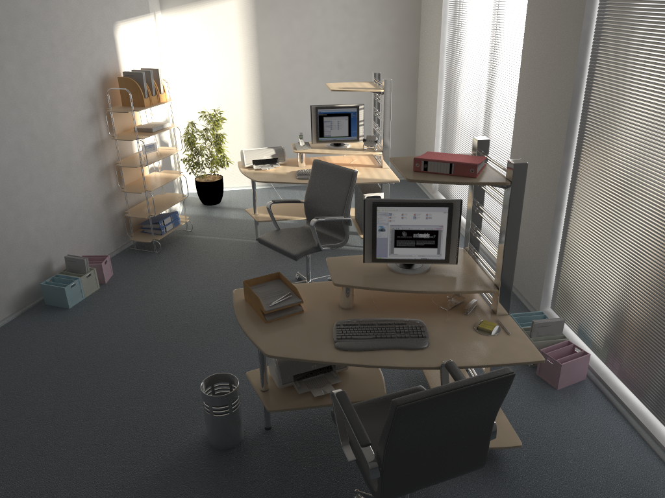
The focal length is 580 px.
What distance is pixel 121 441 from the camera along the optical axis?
329cm

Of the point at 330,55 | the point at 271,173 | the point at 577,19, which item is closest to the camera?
the point at 577,19

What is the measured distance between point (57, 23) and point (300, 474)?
3.98 metres

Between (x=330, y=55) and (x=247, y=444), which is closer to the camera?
(x=247, y=444)

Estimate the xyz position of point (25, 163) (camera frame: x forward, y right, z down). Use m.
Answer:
(4.51, -2.41, -0.67)

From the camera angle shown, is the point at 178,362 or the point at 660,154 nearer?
the point at 660,154

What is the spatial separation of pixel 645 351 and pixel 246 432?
7.69ft

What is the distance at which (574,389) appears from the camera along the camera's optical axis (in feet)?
11.9

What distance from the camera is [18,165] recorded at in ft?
14.6

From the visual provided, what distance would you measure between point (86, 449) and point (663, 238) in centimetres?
337

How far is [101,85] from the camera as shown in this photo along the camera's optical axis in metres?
5.20

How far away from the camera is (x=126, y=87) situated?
205 inches

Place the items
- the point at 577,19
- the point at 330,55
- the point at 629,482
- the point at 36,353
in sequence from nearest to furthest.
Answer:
the point at 629,482 → the point at 577,19 → the point at 36,353 → the point at 330,55

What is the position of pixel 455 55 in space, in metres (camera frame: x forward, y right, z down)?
(6.01, 1.28, -2.02)

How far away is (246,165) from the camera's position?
565 cm

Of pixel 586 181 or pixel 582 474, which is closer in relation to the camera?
pixel 582 474

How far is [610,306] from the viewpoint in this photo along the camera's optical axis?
3613 mm

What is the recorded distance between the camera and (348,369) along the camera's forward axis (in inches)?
134

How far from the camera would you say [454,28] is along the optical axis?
19.5ft

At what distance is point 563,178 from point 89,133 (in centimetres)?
397

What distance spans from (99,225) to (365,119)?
11.5 feet

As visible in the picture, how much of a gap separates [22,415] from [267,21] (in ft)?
16.2

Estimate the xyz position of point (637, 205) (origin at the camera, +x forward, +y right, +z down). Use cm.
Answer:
(328, 173, -25)
